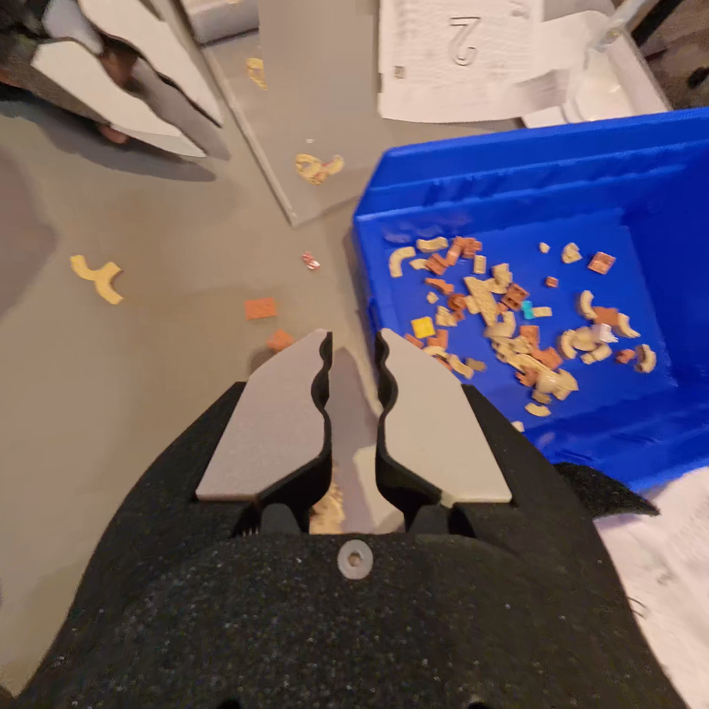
- What is the depth value of the spot at pixel (574, 414)? Answer in m. Tell me briefly.
- About 0.268 metres.
- How far apart are the blue bin near (537, 199) and the spot at pixel (574, 414) in real space, point to point? Answer in m. Tell me briefly.
- They're about 0.189 metres apart.
- Does the camera see the blue bin near (537, 199) from a shorter distance than the spot at pixel (390, 307)?
- Nope.
- Of the spot at pixel (198, 361) and the spot at pixel (197, 423), which lies nearer to the camera? Tell me briefly.
- The spot at pixel (197, 423), I think.
- Assess if the spot at pixel (0, 422) is at a larger distance from the camera than the spot at pixel (59, 73).
- Yep.
- Estimate the camera's range to the spot at pixel (661, 161). Answer in m. Tell me briefly.
- 0.235 metres or so.
- Work out how far the spot at pixel (0, 422) is from the spot at pixel (661, 161). Answer in m. Tell me briefly.
- approx 0.539 metres
